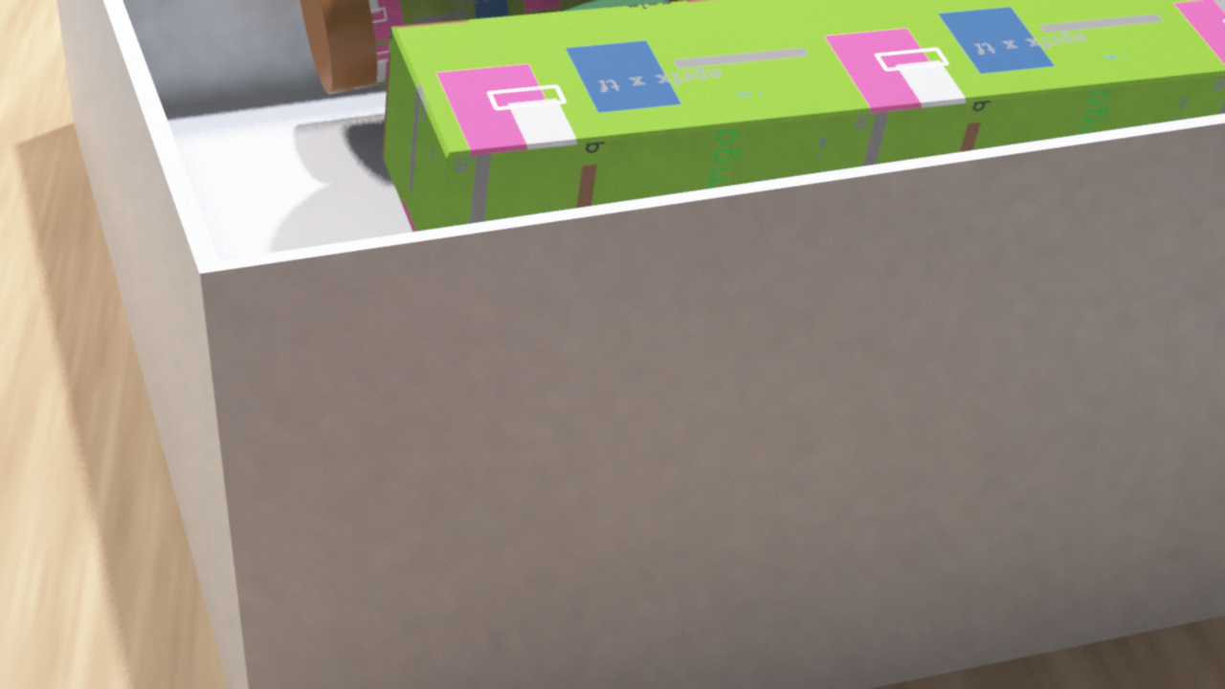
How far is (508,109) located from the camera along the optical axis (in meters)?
0.472

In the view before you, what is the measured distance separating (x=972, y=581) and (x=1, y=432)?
0.266 metres

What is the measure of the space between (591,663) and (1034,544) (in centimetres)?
9.9

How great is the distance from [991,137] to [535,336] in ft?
0.402

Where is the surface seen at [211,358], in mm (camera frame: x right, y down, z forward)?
(-73, 3, 423)

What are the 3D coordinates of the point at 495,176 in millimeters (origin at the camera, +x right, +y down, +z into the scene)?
(-23, -33, 467)

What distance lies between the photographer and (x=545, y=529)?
461 millimetres

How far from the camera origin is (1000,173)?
1.496 feet

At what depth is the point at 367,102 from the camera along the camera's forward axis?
813mm

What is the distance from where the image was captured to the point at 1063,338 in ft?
1.567

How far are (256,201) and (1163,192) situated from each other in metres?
0.350

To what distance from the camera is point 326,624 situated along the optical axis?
45.5cm

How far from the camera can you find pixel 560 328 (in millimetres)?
442

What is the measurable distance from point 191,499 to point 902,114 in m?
0.180

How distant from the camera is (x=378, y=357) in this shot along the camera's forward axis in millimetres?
433

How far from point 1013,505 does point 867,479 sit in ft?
0.118

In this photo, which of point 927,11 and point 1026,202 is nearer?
point 1026,202

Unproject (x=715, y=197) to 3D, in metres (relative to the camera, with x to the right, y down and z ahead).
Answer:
(0.019, -0.028, 0.440)

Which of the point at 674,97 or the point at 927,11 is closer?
the point at 674,97

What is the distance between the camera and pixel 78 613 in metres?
0.537
